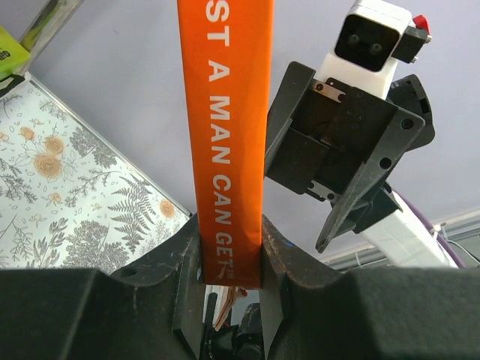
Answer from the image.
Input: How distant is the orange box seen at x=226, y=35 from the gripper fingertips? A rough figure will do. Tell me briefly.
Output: The orange box seen at x=226, y=35 is located 0.09 metres from the end effector's fingertips.
